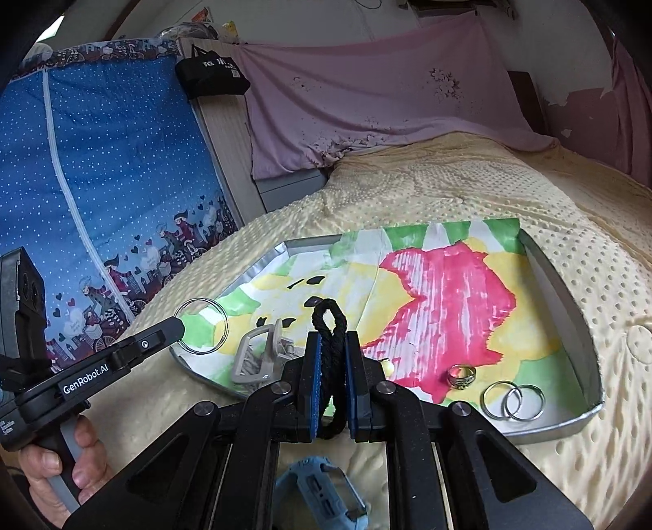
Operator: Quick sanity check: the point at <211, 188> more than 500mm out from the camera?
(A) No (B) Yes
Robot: (B) Yes
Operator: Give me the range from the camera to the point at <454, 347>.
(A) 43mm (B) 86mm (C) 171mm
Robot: (C) 171mm
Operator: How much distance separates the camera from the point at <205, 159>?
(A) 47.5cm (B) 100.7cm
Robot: (B) 100.7cm
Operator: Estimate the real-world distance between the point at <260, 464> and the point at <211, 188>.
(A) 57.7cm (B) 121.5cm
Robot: (B) 121.5cm
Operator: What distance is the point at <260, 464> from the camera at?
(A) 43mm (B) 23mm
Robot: (A) 43mm
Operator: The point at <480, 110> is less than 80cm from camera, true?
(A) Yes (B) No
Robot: (B) No
